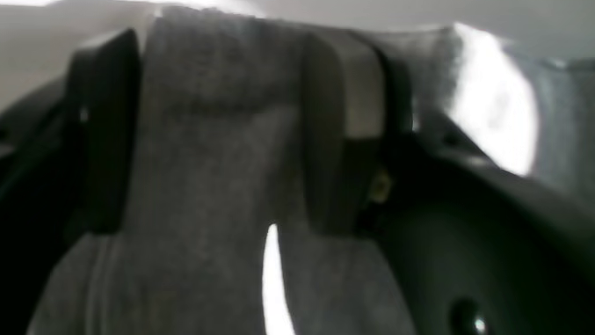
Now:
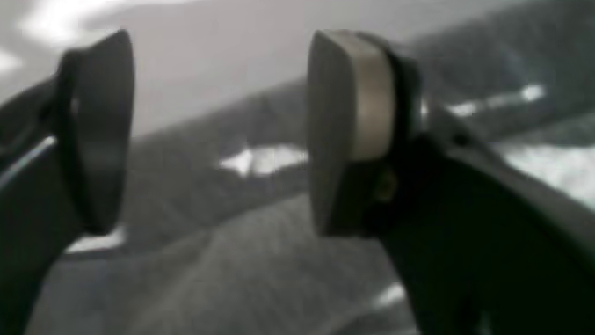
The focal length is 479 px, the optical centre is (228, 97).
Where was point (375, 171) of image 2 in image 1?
on the gripper
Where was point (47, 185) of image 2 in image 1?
on the gripper
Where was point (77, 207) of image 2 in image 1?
on the gripper
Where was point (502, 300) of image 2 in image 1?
on the gripper
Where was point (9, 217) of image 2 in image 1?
on the gripper
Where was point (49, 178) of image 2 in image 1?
on the gripper
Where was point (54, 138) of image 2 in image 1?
on the gripper
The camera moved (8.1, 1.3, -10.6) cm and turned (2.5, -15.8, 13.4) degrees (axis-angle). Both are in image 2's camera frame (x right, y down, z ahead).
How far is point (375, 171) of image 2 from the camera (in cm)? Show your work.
Match in image 1: it moves with the camera, so can't triangulate
Depth by eye ~ 8.4 cm
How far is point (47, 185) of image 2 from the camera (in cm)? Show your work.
Match in image 1: it moves with the camera, so can't triangulate
Depth by eye ~ 8.3 cm
